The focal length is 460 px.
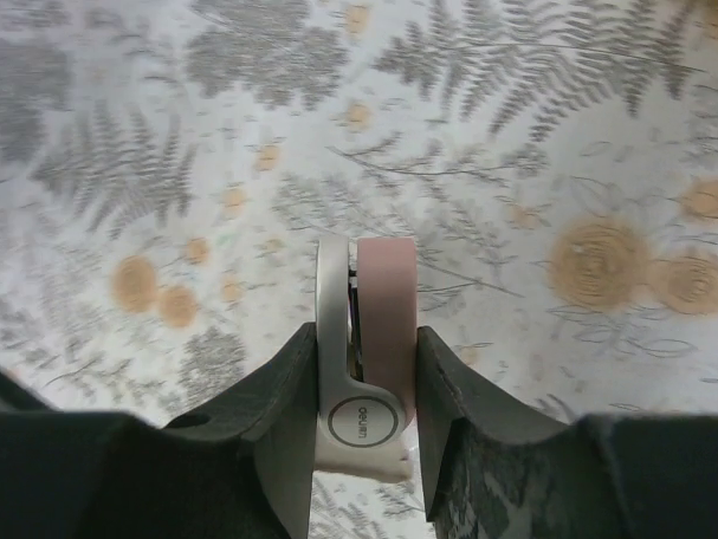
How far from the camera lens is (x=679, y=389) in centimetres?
20.5

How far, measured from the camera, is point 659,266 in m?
0.21

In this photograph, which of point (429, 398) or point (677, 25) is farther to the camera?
point (677, 25)

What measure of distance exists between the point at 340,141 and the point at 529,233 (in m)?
0.12

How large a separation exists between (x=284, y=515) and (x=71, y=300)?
32.7cm

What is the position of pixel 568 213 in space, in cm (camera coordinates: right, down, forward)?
(10.4, -2.8, 22.6)

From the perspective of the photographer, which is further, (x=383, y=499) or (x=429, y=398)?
(x=383, y=499)

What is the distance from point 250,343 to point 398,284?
0.19m

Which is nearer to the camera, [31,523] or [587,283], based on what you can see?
[31,523]

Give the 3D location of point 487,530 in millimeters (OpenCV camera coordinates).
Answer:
(18, 37, 64)

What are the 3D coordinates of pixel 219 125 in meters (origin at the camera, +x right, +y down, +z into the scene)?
(-0.091, -0.093, 0.305)

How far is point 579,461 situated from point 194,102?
0.33 meters

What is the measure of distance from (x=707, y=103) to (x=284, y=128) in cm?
22.1

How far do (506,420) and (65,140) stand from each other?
39.5 centimetres

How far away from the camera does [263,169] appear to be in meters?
0.29

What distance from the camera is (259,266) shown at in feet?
0.94

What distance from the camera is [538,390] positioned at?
226mm

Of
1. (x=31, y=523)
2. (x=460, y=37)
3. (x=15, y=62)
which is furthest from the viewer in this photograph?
(x=15, y=62)

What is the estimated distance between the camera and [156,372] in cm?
31.3

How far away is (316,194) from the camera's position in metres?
0.28

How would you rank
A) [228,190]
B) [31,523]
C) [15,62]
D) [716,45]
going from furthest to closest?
[15,62] > [228,190] > [716,45] > [31,523]

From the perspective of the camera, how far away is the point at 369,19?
0.27 metres

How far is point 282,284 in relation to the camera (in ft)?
0.93
